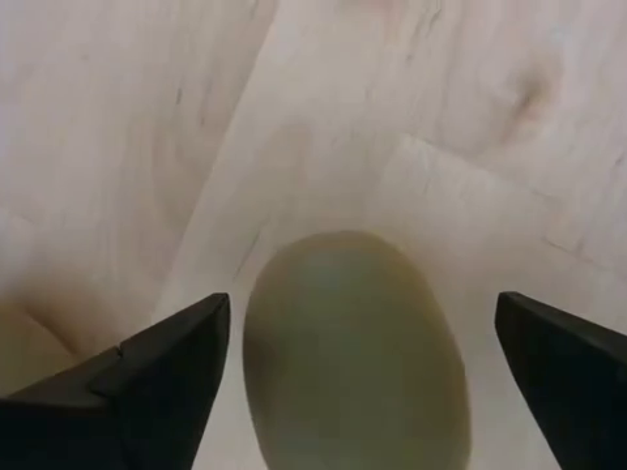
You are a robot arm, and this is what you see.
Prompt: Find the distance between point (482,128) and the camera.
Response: 11.9 centimetres.

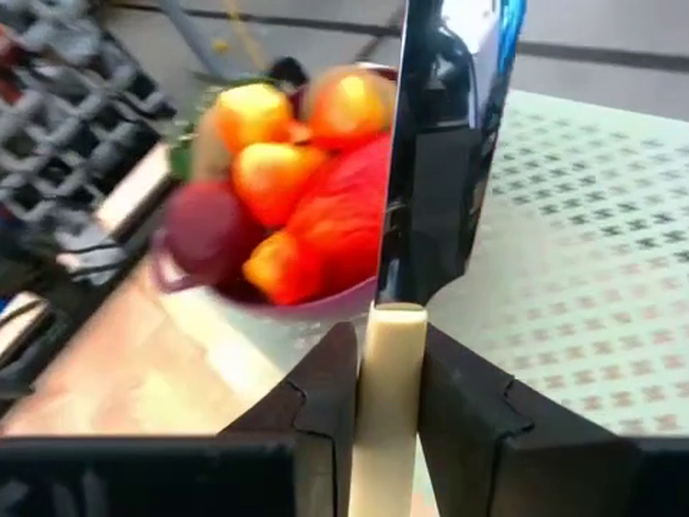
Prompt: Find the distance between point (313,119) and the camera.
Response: 21.2 centimetres.

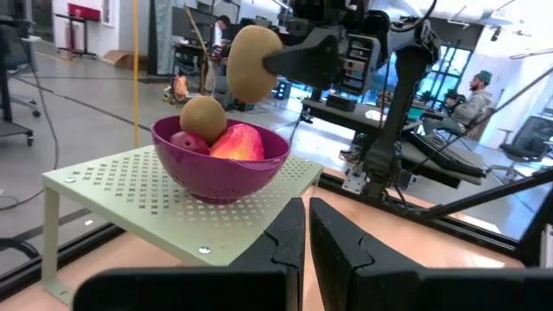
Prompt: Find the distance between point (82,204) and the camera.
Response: 27.0 centimetres.

